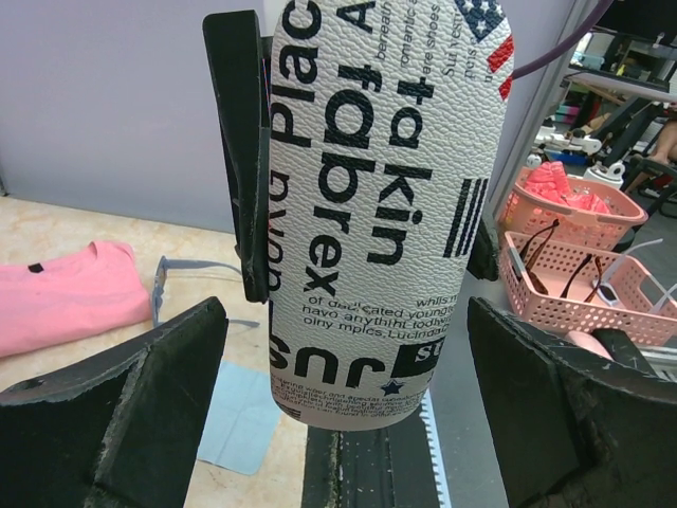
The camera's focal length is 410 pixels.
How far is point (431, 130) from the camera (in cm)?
9.7
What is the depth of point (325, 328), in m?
0.125
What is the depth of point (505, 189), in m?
0.822
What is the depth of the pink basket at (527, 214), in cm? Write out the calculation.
Physical size ≈ 28.2 cm
Edge pixels: (509, 197), (641, 224)
Apparent size = √((641 − 509)² + (224 − 197)²) = 135 px
Depth = focal length × physical size ÷ apparent size = 410 × 28.2 ÷ 135 = 85.6 cm
